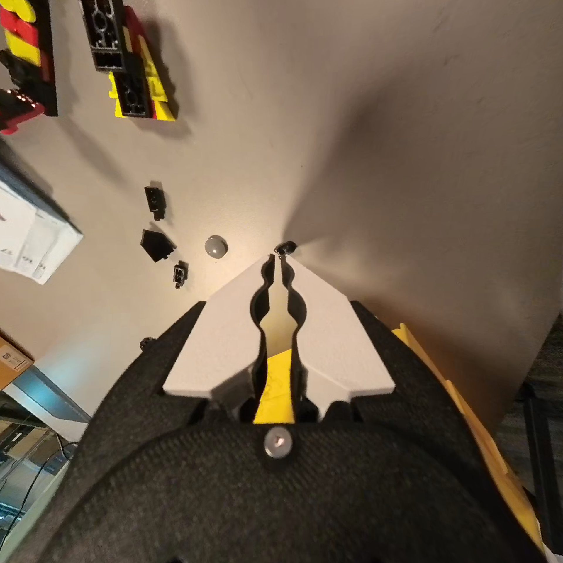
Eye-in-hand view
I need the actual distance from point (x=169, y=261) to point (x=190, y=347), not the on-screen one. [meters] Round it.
0.13 meters

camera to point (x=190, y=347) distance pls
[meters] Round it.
0.08 meters

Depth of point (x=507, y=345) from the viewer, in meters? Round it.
0.17 meters

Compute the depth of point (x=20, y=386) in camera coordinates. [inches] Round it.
16 inches

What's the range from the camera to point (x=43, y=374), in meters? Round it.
0.36 meters

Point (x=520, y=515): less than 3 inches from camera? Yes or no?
no

